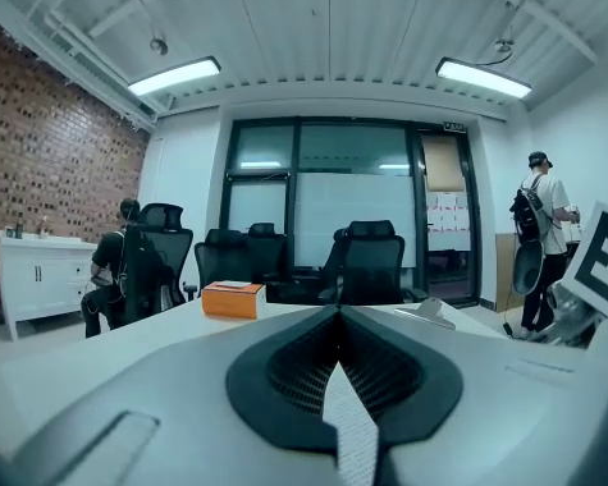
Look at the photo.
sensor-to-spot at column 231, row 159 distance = 2.41 meters
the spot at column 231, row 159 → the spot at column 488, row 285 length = 3.79 meters
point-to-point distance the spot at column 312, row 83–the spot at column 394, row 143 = 1.33 meters
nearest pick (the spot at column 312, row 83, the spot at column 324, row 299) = the spot at column 324, row 299
